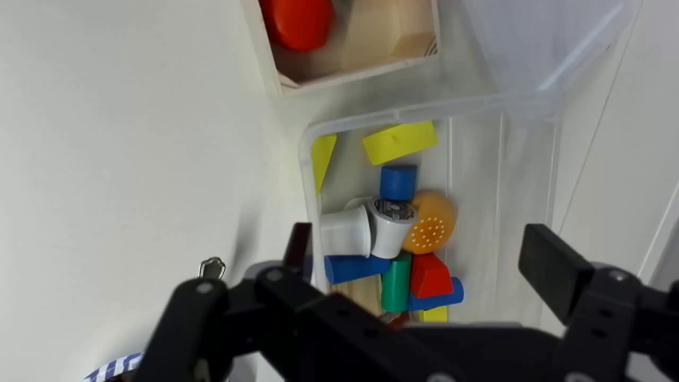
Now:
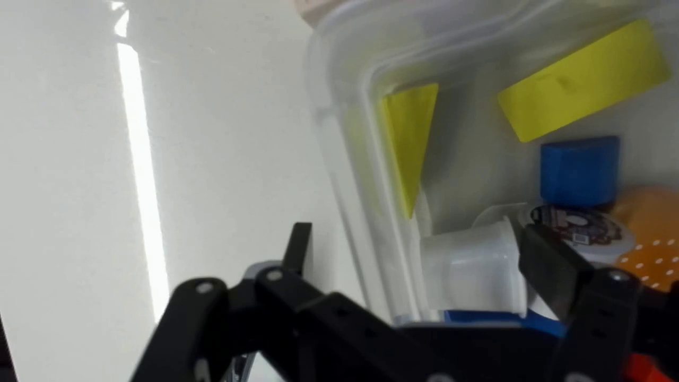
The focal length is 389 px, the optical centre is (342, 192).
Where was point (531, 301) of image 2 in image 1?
[372, 249]
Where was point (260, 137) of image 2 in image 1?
[221, 149]
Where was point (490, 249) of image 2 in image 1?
[354, 222]
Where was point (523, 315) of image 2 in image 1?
[367, 256]
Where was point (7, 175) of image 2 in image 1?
[4, 160]
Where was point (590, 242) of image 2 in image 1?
[399, 218]
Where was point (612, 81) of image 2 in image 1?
[414, 141]
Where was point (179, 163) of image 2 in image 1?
[159, 161]
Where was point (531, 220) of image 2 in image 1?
[374, 207]
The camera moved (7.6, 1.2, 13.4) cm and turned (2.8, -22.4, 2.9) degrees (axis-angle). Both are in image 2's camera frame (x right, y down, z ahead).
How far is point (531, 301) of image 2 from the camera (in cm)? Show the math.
In image 1: (372, 249)
Lens distortion: small
Without the rotation = (372, 249) rotated by (-2.8, 22.4, -2.9) degrees = (544, 271)
Shift in y = 271 - 301 = -30 px
Pixels from centre = 271 - 192 = 79 px
Depth = (focal length × move down - pixels from centre × move ahead) / shift = (389 × 1.2 - 79 × 13.4) / (-30) = (466.8 - 1058.6) / (-30) = -591.8 / (-30) = 19.7 cm
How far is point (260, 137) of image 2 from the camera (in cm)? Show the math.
In image 1: (221, 149)
Lens distortion: small
Without the rotation = (221, 149) rotated by (-2.8, 22.4, -2.9) degrees = (376, 172)
Shift in x = 376 - 260 = 116 px
Pixels from centre = 376 - 342 = 34 px
Depth = (focal length × move right - pixels from centre × move ahead) / shift = (389 × 7.6 - 34 × 13.4) / 116 = (2956.4 - 455.6) / 116 = 2500.8 / 116 = 21.6 cm
